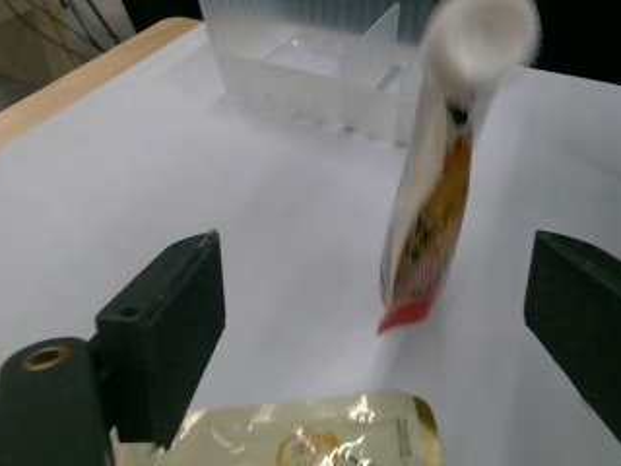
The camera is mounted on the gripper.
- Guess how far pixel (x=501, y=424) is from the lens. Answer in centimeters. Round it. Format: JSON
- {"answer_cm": 20}
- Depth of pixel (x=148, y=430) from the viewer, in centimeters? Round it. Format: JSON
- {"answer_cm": 7}
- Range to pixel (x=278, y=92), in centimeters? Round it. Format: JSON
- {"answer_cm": 37}
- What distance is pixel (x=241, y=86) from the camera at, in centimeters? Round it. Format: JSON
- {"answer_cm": 39}
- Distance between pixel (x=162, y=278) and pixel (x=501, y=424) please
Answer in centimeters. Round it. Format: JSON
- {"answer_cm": 20}
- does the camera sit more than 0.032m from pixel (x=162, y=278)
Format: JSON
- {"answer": true}
